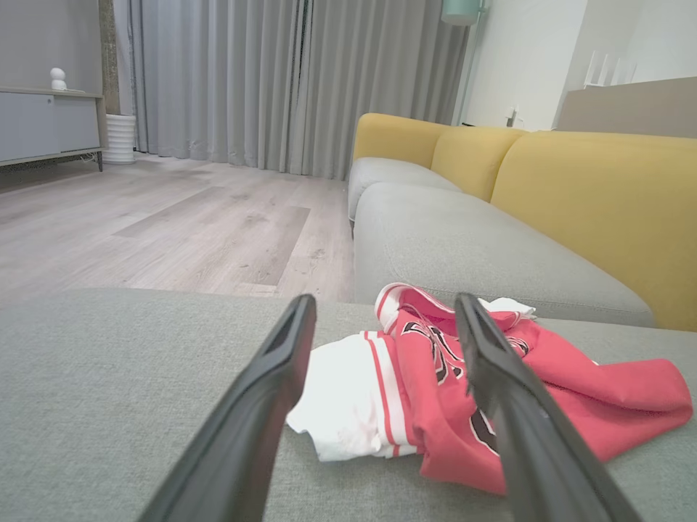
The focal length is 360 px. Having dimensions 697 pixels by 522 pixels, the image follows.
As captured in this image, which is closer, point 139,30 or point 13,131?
point 13,131

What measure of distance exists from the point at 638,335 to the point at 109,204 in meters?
2.178

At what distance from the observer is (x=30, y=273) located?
113.2 cm

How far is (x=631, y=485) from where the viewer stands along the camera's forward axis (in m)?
0.201

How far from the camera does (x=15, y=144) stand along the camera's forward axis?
1821 millimetres

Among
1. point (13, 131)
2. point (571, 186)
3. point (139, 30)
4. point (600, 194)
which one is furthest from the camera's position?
point (139, 30)

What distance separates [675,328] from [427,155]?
7.286ft

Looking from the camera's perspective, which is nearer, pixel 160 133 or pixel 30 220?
pixel 30 220

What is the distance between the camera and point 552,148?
1196mm

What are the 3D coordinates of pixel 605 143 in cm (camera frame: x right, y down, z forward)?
(73.3, -33.8, 95.4)

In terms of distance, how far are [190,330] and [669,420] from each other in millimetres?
408

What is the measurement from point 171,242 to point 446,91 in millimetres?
2875

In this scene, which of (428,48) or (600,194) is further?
(428,48)

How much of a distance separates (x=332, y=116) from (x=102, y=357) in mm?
3421

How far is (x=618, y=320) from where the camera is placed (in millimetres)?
632

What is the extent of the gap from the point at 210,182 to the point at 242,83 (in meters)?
1.182

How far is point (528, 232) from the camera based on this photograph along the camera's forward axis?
986 millimetres

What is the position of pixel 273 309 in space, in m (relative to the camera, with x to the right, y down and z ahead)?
(-0.080, 0.054, 0.393)

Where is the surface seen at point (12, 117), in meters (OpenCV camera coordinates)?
(-1.584, -0.682, 1.779)

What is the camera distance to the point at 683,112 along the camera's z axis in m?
1.004

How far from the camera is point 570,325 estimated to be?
43.0cm

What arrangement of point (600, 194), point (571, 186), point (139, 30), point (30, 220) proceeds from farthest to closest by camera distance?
1. point (139, 30)
2. point (30, 220)
3. point (571, 186)
4. point (600, 194)

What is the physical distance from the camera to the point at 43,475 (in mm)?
191
